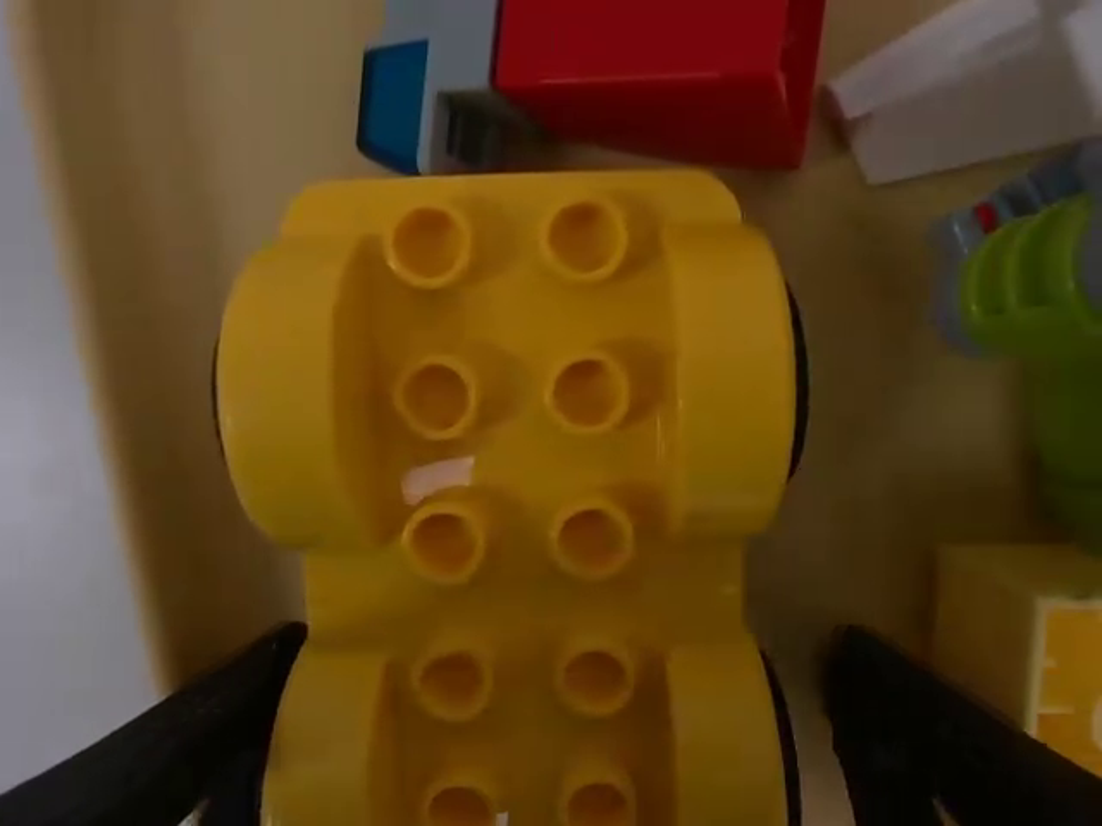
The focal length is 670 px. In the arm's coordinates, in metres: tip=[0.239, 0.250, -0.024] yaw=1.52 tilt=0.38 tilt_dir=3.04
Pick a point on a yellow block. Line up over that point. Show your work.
Yellow block: pixel (507, 391)
Where the gripper would land: (569, 663)
Offset right in the image ≈ -0.007 m
Offset up in the image ≈ 0.040 m
Image right, in the arm's axes = (cos(yaw), sin(yaw)) = (cos(1.52), sin(1.52)) = (0.051, 0.999)
Image up, in the arm's axes = (-sin(yaw), cos(yaw)) = (-0.999, 0.051)
Move = offset right × image right + offset up × image up = -0.007 × (0.051, 0.999) + 0.040 × (-0.999, 0.051) = (-0.040, -0.005) m
New position = tip + move = (0.239, 0.250) + (-0.040, -0.005) = (0.199, 0.245) m
Length of the move = √((-0.040)² + (-0.005)²) = 0.040 m
Lined up already (within 0.02 m)? 0.040 ≥ 0.02, so no
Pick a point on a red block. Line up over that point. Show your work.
Red block: pixel (698, 81)
Where the gripper would land: (569, 663)
Offset right in the image ≈ 0.011 m
Offset up in the image ≈ 0.070 m
Image right, in the arm's axes = (cos(yaw), sin(yaw)) = (cos(1.52), sin(1.52)) = (0.051, 0.999)
Image up, in the arm's axes = (-sin(yaw), cos(yaw)) = (-0.999, 0.051)
Move = offset right × image right + offset up × image up = 0.011 × (0.051, 0.999) + 0.070 × (-0.999, 0.051) = (-0.069, 0.015) m
New position = tip + move = (0.239, 0.250) + (-0.069, 0.015) = (0.170, 0.265) m
Length of the move = √((-0.069)² + 0.015²) = 0.071 m
Lined up already (within 0.02 m)? 0.071 ≥ 0.02, so no
